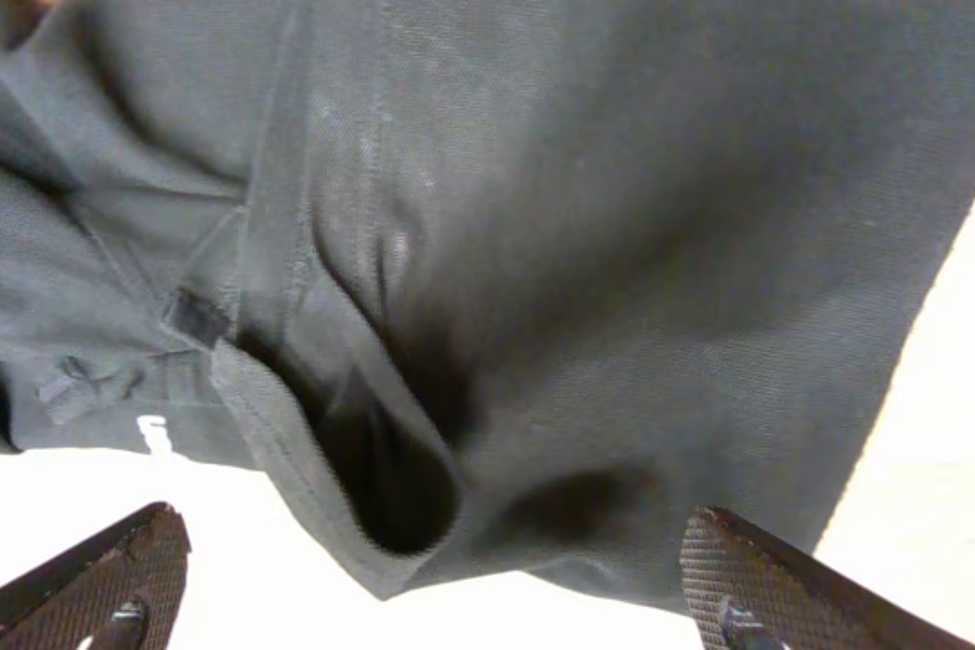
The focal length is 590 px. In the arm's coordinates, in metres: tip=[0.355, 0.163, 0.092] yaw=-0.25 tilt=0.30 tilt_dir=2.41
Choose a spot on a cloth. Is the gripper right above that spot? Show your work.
Cloth: at (585, 358)
Going straight down, the gripper lands at: (514, 351)
Offset right in the image: about 0.021 m
Offset up in the image: about 0.000 m
Image right, in the arm's axes = (cos(yaw), sin(yaw)) = (cos(-0.25), sin(-0.25)) = (0.969, -0.247)
Image up, in the arm's axes = (-sin(yaw), cos(yaw)) = (0.247, 0.969)
Move = offset right * image right + offset up * image up = 0.021 * (0.969, -0.247) + 0.000 * (0.247, 0.969) = (0.020, -0.005) m
Target = tip + move = (0.355, 0.163) + (0.020, -0.005) = (0.375, 0.158) m
Length of the move = sqrt(0.020^2 + (-0.005)^2) = 0.021 m
Lined up (within 0.02 m)? 0.021 >= 0.02, so no
